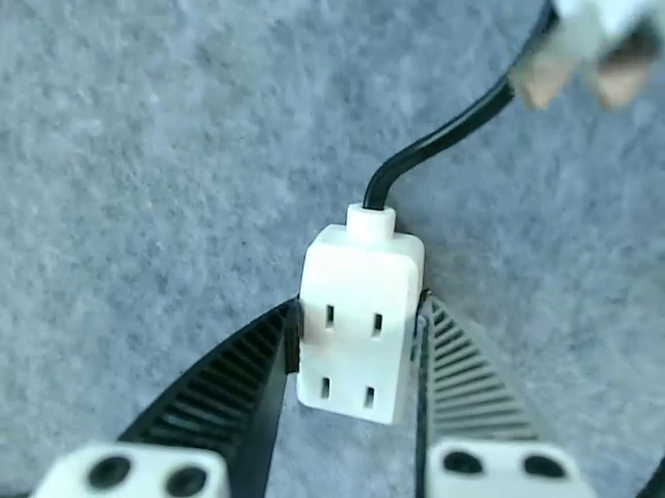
In reality, the white rectangular plastic outlet block at (363,272) is 3.0 centimetres wide.
Of the white rectangular plastic outlet block at (363,272) and the grey carpet-like table cover at (136,156), the one farther from the camera is the grey carpet-like table cover.
Physically, the white rectangular plastic outlet block at (363,272) is about 5.7 centimetres in length.
As the crow flies, the grey carpet-like table cover at (136,156) to the white rectangular plastic outlet block at (363,272) is 7.6 centimetres.
